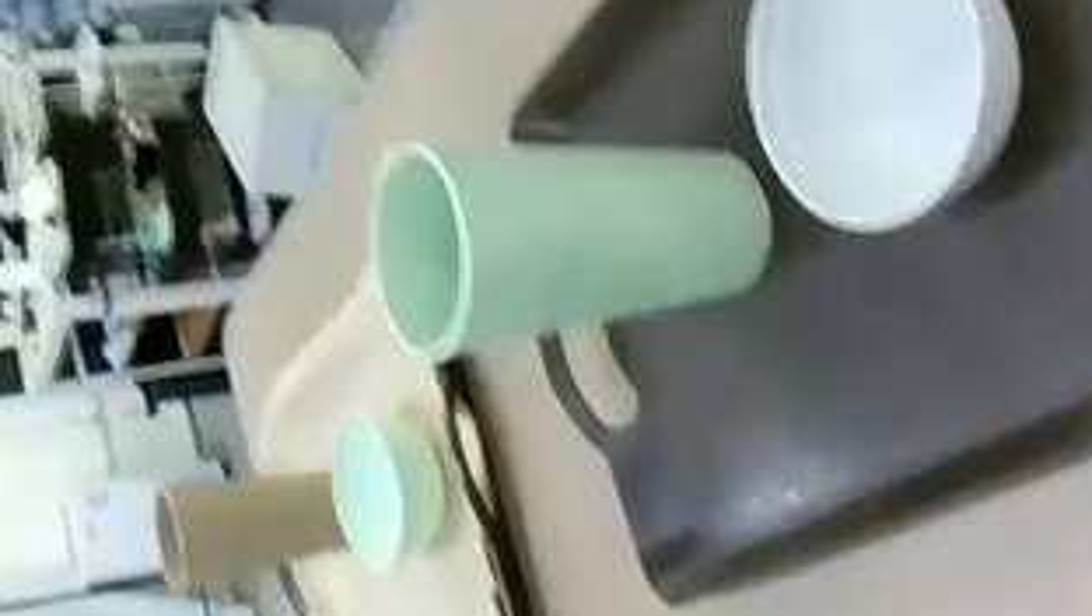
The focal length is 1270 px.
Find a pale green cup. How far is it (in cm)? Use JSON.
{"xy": [502, 239], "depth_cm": 47.0}
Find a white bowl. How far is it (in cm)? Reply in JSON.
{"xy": [883, 54], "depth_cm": 45.6}
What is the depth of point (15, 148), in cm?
337.1
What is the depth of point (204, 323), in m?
3.976
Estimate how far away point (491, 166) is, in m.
0.480
